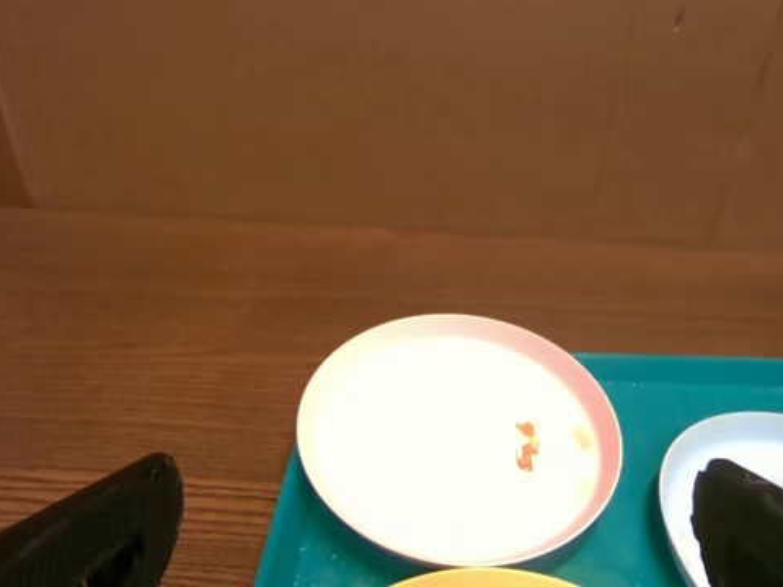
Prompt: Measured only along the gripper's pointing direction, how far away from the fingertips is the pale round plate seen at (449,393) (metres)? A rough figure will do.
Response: 0.22 metres.

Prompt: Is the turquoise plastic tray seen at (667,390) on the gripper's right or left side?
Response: Right.

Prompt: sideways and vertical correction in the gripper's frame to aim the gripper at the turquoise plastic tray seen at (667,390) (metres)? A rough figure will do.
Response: Right: 0.17 metres and down: 0.16 metres.

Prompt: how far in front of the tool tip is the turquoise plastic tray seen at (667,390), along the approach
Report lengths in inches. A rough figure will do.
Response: 10 inches.

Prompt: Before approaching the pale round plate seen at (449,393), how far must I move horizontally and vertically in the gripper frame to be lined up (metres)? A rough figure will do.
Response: Right: 0.01 metres and down: 0.14 metres.

